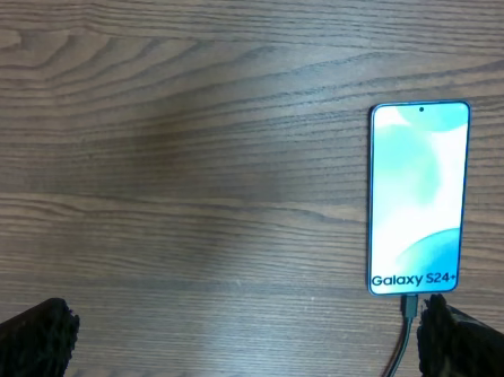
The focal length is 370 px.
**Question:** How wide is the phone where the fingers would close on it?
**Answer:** Probably around 7.5 centimetres.

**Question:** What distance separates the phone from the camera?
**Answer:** Roughly 27.7 centimetres from the viewpoint.

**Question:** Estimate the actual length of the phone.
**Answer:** Best guess, 15.5 centimetres.

